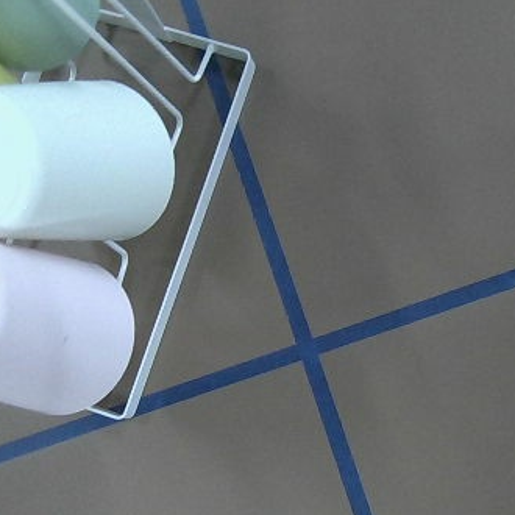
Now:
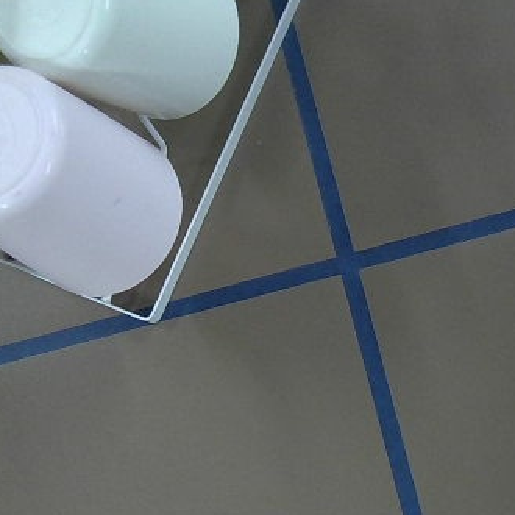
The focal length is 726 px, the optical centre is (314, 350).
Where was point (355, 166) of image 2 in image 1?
[307, 256]
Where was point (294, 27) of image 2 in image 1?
[239, 128]
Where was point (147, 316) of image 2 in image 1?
[121, 413]
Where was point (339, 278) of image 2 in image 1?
[300, 364]
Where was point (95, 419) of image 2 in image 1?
[80, 514]
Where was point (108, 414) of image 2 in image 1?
[92, 509]
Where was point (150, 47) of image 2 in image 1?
[84, 196]
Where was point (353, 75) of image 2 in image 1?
[299, 169]
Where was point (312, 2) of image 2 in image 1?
[256, 102]
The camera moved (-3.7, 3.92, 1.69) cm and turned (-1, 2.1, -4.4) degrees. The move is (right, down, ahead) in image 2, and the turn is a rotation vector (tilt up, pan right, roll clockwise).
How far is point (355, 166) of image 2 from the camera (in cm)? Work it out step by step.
Match in image 1: (307, 256)
Lens distortion: small
With the camera's turn undone = (307, 256) rotated by (1, -2.1, 4.4) degrees = (288, 242)
Disparity in y = 242 − 166 = 76 px
Pixels from centre = 242 − 350 = -108 px
Depth = (focal length × move down − pixels from centre × move ahead) / disparity = (726 × 3.92 − (-108) × 1.69) / 76 = (2845.92 − (-182.52)) / 76 = 3028.44 / 76 = 39.8 cm
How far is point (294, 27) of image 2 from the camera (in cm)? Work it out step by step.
Match in image 1: (239, 128)
Lens distortion: small
With the camera's turn undone = (239, 128) rotated by (1, -2.1, 4.4) degrees = (229, 107)
Disparity in y = 107 − 27 = 80 px
Pixels from centre = 107 − 350 = -243 px
Depth = (focal length × move down − pixels from centre × move ahead) / disparity = (726 × 3.92 − (-243) × 1.69) / 80 = (2845.92 − (-410.67)) / 80 = 3256.59 / 80 = 40.7 cm
